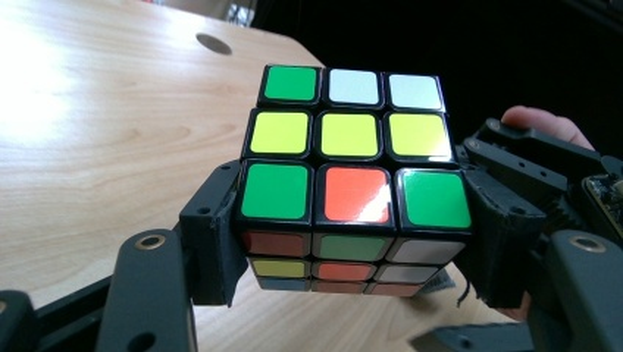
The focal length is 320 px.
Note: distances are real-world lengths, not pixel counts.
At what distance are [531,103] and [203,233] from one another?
121.0cm

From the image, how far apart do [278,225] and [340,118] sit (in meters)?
0.038

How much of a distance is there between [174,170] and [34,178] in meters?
0.077

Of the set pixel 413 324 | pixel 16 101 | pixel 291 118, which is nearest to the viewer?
pixel 291 118

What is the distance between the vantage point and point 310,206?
81mm

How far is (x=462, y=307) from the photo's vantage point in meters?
0.291

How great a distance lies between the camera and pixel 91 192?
18.3cm

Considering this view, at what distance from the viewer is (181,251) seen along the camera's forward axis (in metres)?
0.068

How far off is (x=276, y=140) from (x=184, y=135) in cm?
19.4

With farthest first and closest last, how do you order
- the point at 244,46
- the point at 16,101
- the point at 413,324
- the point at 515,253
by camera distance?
the point at 244,46 > the point at 413,324 > the point at 16,101 > the point at 515,253

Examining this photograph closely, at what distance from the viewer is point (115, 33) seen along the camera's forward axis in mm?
318

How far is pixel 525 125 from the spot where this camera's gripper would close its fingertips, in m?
0.130

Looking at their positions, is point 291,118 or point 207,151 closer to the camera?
point 291,118

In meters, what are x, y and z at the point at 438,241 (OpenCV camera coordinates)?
(0.031, 0.016, 0.078)

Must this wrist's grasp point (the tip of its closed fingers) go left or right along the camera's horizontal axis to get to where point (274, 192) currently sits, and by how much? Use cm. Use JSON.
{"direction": "left", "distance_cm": 2.0}

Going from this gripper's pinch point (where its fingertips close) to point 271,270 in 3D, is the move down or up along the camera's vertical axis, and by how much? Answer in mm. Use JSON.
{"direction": "down", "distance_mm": 28}

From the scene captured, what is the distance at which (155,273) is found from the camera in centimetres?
6.0

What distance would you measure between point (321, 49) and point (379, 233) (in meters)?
1.456

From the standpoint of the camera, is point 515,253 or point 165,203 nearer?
point 515,253

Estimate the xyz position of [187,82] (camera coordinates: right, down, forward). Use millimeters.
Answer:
(-124, -94, 320)

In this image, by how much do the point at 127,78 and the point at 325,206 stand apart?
0.885 feet

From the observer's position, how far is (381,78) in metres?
0.107

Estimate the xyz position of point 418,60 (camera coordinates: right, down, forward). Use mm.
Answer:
(404, -436, 1203)

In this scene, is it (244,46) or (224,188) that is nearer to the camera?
(224,188)

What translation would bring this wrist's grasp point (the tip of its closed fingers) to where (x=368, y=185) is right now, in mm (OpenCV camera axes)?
(5, 1, -28)

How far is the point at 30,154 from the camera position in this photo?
0.180m

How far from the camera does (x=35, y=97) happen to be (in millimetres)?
210
